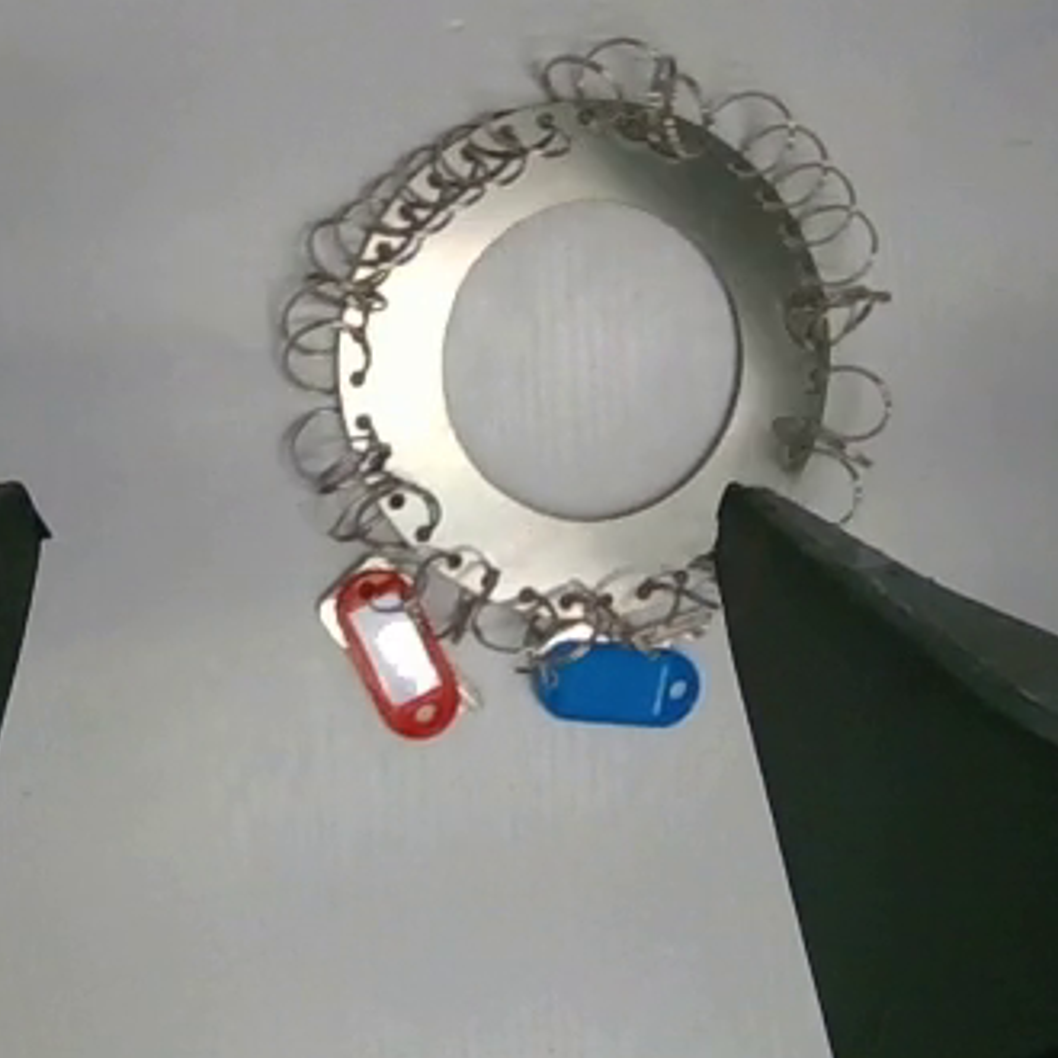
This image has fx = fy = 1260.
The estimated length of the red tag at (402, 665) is 4.8cm.
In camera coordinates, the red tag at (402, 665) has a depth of 33.0cm.
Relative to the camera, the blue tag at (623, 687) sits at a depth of 34.2cm.
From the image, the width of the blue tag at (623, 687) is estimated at 2.1cm.
